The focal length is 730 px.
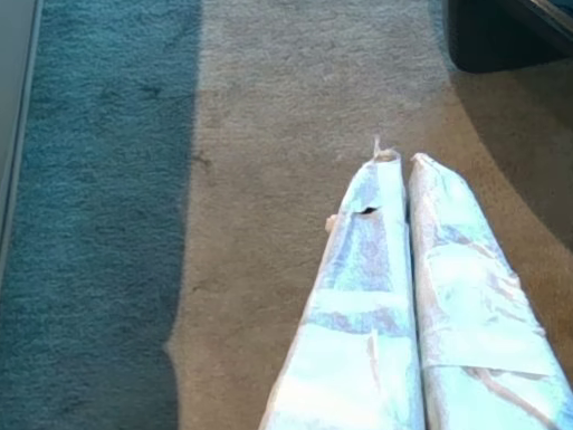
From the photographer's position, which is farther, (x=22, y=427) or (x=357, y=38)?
(x=357, y=38)

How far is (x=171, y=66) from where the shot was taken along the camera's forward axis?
862mm

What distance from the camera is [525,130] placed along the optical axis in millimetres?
794

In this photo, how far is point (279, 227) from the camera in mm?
774

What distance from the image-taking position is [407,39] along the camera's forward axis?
33.46 inches

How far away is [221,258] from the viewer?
0.767 metres

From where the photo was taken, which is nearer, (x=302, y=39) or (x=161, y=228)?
(x=161, y=228)

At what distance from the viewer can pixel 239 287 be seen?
75.3 centimetres

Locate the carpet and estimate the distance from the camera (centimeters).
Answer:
(288, 83), 84.0 centimeters

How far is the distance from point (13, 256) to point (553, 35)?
24.51 inches

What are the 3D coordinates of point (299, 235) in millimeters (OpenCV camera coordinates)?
(15, 22, 769)

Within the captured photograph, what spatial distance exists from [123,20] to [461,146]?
435 mm

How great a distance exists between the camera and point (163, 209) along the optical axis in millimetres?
793

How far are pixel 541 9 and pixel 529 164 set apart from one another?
0.473 metres

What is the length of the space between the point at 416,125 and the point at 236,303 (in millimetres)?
281

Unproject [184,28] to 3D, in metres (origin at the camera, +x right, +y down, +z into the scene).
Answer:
(-0.121, -0.224, 0.881)

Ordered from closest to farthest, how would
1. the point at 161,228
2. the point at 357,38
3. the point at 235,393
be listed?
the point at 235,393 → the point at 161,228 → the point at 357,38

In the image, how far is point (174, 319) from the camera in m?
0.746
